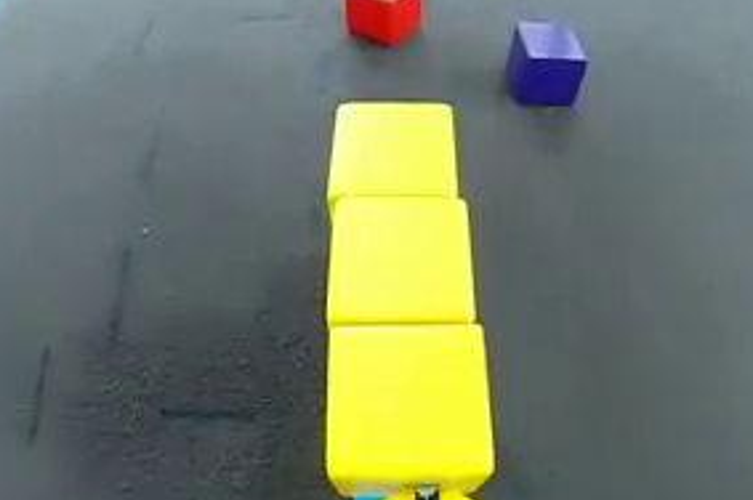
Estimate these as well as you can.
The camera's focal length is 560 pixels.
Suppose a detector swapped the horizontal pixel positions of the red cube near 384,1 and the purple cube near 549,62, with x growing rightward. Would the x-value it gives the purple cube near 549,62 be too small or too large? Too small
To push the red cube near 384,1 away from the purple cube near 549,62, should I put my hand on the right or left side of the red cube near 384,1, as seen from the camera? Right
